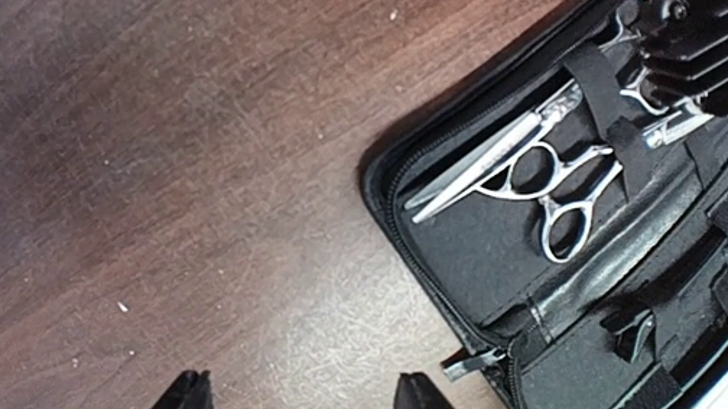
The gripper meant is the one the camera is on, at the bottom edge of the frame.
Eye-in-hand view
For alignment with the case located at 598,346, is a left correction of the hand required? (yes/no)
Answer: No.
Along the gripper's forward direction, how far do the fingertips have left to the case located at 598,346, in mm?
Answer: 70 millimetres.
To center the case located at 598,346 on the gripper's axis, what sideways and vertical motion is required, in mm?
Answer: Right: 141 millimetres; down: 78 millimetres.
